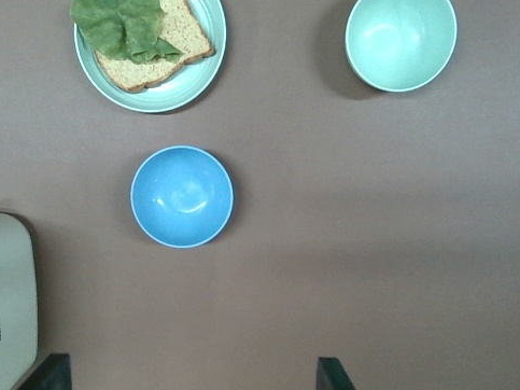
<question>Q: in the end effector's frame, how should the end effector translate to align with the blue bowl at (182, 193)?</question>
<answer>0.045 m left, then 0.065 m up</answer>
<question>how far forward along the approach axis is the blue bowl at (182, 193) relative to the finger tips</question>
<answer>0.438 m</answer>
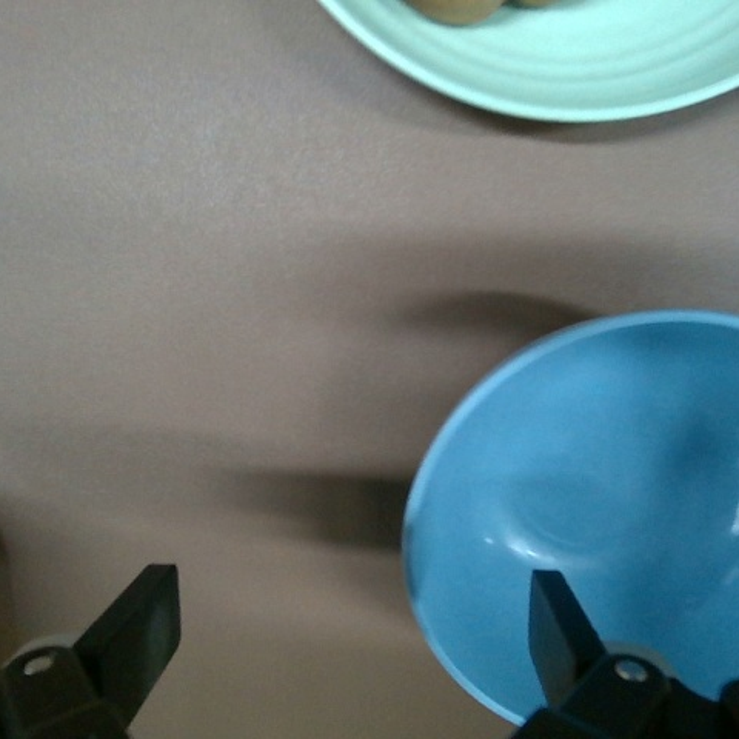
<question>Q: in the end effector's frame, how should the end effector translate to align with the blue bowl at (681, 461)?</question>
<answer>0.110 m right, then 0.029 m up</answer>
<question>how far forward along the approach axis is the blue bowl at (681, 461) relative to the finger tips</question>
<answer>0.043 m</answer>
